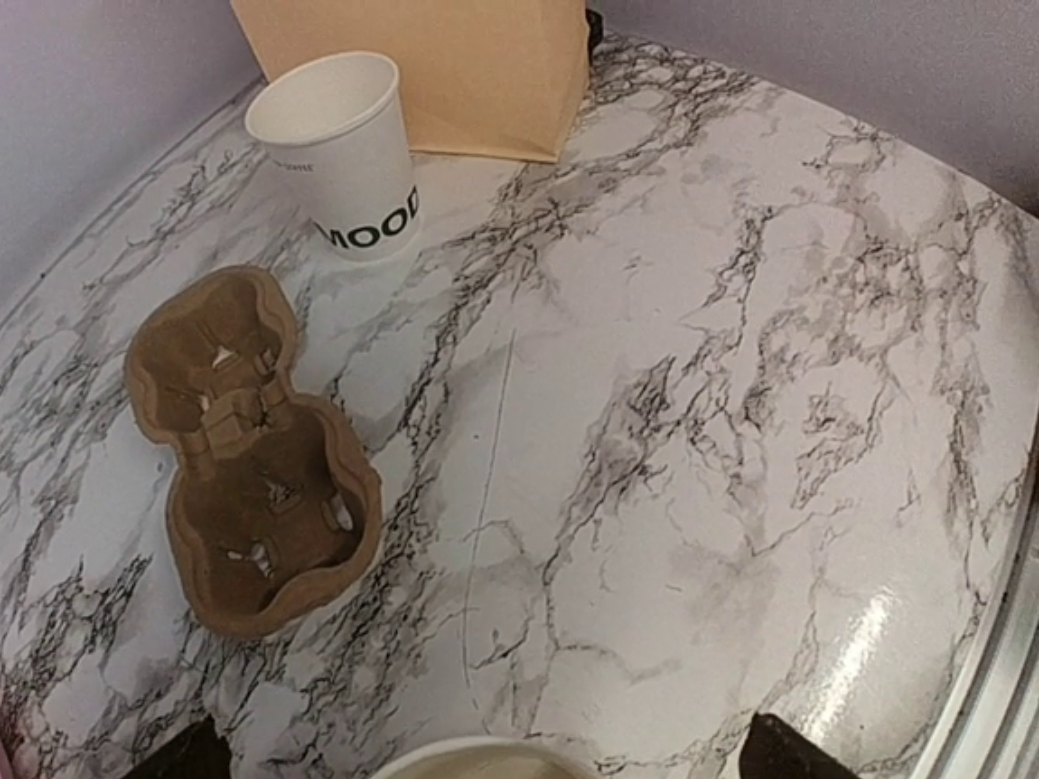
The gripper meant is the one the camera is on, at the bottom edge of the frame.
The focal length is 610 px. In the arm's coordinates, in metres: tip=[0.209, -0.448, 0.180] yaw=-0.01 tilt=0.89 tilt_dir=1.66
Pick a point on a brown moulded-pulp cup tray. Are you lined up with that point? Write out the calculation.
Brown moulded-pulp cup tray: at (275, 496)
Spot straight below the gripper: (535, 736)
Gap right in the image: about -0.129 m
Gap up in the image: about 0.120 m
Image right, in the arm's axes = (cos(yaw), sin(yaw)) = (cos(-0.01), sin(-0.01)) = (1.000, -0.010)
Image up, in the arm's axes = (-sin(yaw), cos(yaw)) = (0.010, 1.000)
Move = gap right * image right + gap up * image up = -0.129 * (1.000, -0.010) + 0.120 * (0.010, 1.000) = (-0.128, 0.121) m
Goal = tip + move = (0.209, -0.448) + (-0.128, 0.121) = (0.081, -0.327) m
Length of the move = sqrt((-0.128)^2 + 0.121^2) = 0.176 m
Lined up (within 0.02 m)? 0.176 >= 0.02, so no
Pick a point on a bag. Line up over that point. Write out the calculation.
Bag: at (492, 67)
Spot straight below the gripper: (535, 736)
Gap right in the image: about 0.001 m
Gap up in the image: about 0.360 m
Image right, in the arm's axes = (cos(yaw), sin(yaw)) = (cos(-0.01), sin(-0.01)) = (1.000, -0.010)
Image up, in the arm's axes = (-sin(yaw), cos(yaw)) = (0.010, 1.000)
Move = gap right * image right + gap up * image up = 0.001 * (1.000, -0.010) + 0.360 * (0.010, 1.000) = (0.005, 0.360) m
Goal = tip + move = (0.209, -0.448) + (0.005, 0.360) = (0.214, -0.088) m
Length of the move = sqrt(0.005^2 + 0.360^2) = 0.360 m
Lined up before moving (within 0.02 m)? 0.360 >= 0.02, so no
